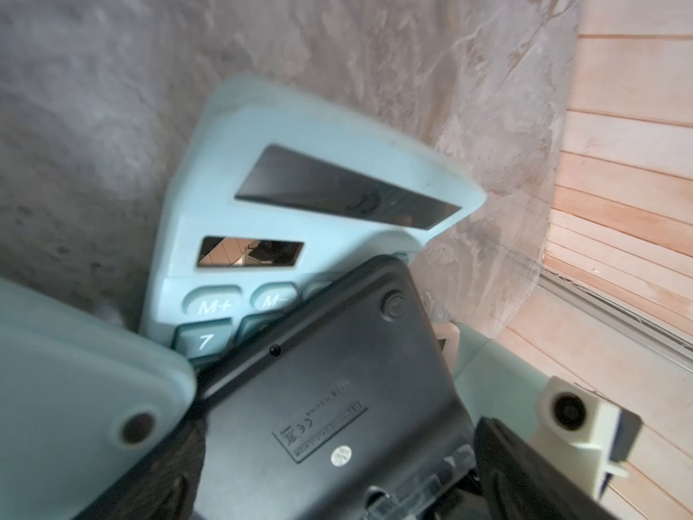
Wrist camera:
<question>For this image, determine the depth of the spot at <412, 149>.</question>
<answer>8.0 centimeters</answer>
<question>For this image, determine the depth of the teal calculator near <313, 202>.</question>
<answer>8.2 centimeters</answer>
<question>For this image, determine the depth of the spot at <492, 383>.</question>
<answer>30.4 centimeters</answer>
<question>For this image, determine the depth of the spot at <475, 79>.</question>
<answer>15.4 centimeters</answer>
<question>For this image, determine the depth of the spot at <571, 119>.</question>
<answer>30.5 centimeters</answer>
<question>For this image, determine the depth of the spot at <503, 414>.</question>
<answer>29.1 centimeters</answer>
